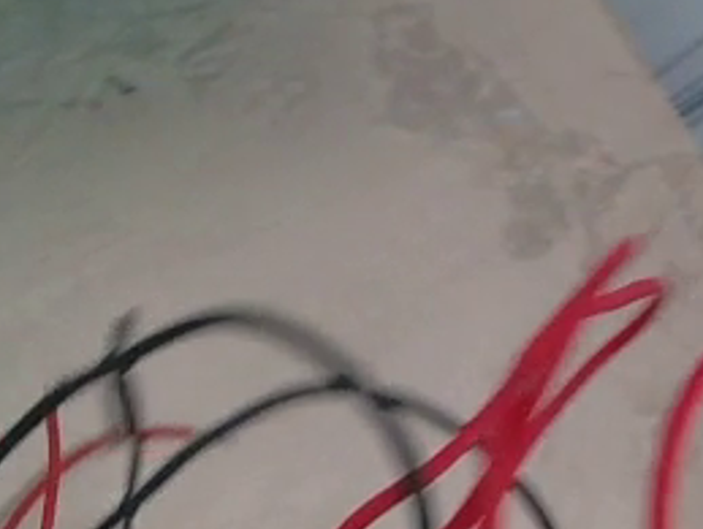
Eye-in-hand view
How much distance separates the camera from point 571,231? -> That's 54.8 centimeters.
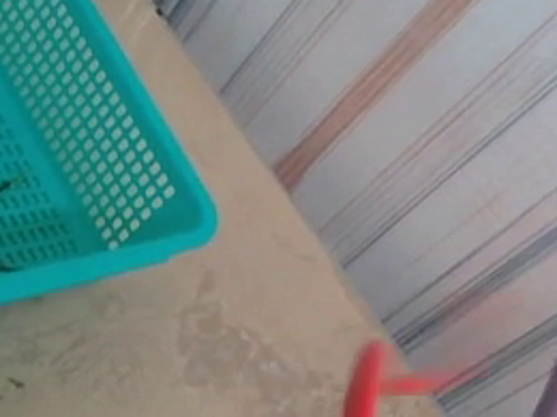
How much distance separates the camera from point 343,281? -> That's 82.8 centimeters.
